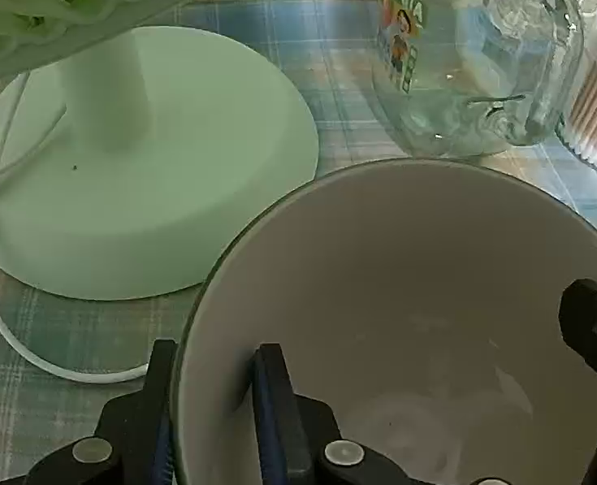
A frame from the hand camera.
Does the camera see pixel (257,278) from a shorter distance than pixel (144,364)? yes
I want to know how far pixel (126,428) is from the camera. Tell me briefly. Depth: 0.083 meters.
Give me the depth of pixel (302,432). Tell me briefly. About 0.088 meters.
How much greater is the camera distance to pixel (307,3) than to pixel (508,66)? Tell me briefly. That's about 0.116 meters.
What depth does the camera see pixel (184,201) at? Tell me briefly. About 0.186 meters.
